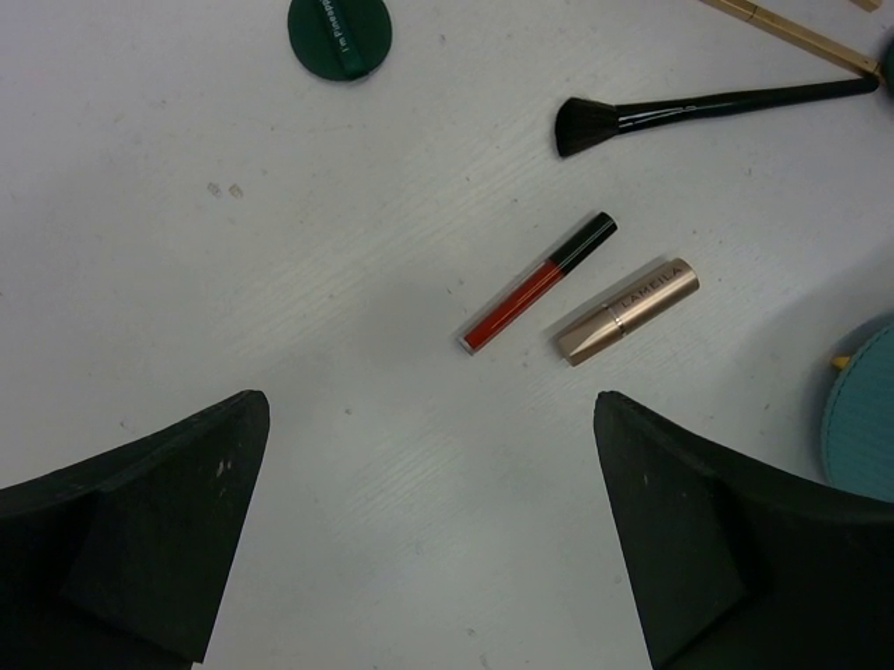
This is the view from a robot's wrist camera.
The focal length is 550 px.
Turn this photo upside down. Is the gold tube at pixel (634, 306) then to the left or right of the gripper?
Left
If a wipe transition reveals the image starting from the right edge, is the gripper revealed before or after the gold tube?
After
